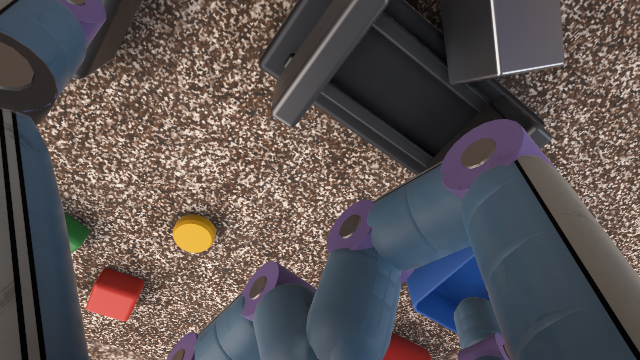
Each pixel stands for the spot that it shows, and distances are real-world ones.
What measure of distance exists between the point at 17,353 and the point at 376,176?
35.3cm

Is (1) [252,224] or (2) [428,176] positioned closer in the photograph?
(2) [428,176]

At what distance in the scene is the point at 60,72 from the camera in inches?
3.55

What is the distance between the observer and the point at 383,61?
306 millimetres

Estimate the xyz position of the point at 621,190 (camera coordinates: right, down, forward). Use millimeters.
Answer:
(295, 10, 405)

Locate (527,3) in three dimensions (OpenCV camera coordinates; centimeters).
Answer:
(12.7, -10.8, 25.4)

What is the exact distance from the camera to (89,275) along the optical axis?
44.7 cm

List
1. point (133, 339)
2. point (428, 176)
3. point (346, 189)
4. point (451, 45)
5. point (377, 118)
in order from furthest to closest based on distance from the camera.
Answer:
1. point (133, 339)
2. point (346, 189)
3. point (377, 118)
4. point (451, 45)
5. point (428, 176)

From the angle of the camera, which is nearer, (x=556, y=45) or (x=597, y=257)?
(x=597, y=257)

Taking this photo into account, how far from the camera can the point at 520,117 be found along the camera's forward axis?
0.915ft

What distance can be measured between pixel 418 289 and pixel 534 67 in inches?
9.24

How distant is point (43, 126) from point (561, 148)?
1.507 feet

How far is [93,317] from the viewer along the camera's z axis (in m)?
0.481

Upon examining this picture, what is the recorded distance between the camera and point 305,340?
0.104 meters

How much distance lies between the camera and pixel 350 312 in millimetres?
100

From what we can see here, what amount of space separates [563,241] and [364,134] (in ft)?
0.902

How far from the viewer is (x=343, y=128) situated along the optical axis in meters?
0.363

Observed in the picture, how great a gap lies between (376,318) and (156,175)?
330 mm

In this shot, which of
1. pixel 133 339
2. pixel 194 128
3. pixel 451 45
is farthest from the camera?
pixel 133 339

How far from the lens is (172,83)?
33.9cm

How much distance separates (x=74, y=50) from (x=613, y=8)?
371mm

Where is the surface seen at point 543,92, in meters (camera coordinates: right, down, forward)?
(0.189, -0.074, 0.351)

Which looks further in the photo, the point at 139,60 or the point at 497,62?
the point at 139,60
